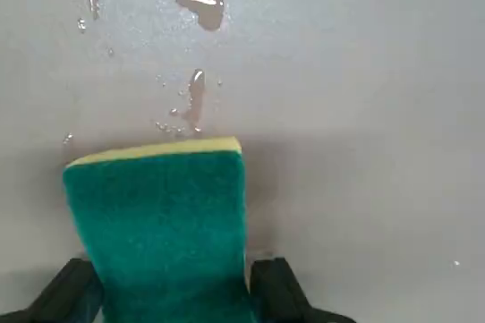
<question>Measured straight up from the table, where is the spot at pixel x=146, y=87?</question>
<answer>The spot at pixel x=146, y=87 is 0 millimetres above the table.</answer>
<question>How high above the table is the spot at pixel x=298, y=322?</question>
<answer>The spot at pixel x=298, y=322 is 68 millimetres above the table.</answer>
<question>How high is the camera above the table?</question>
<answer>The lens's height over the table is 154 millimetres.</answer>
